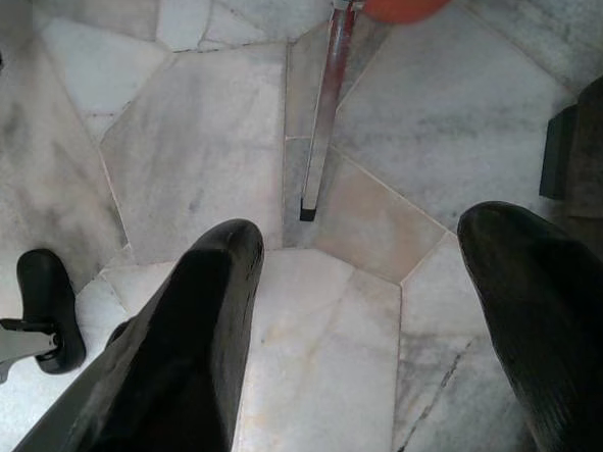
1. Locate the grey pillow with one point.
I can't find the grey pillow in this picture.
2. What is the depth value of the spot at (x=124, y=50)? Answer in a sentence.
The range from the camera to the spot at (x=124, y=50) is 607 millimetres.
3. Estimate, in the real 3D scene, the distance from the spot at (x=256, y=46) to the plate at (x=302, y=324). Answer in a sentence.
I can't answer that: there isn't a plate in the photo.
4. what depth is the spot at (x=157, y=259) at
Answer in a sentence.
Measured from the camera, the spot at (x=157, y=259) is 623 millimetres away.
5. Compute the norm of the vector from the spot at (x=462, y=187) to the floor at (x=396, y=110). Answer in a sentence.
The direct distance between the spot at (x=462, y=187) and the floor at (x=396, y=110) works out to 156 millimetres.
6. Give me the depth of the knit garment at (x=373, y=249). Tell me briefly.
I don't see a knit garment.
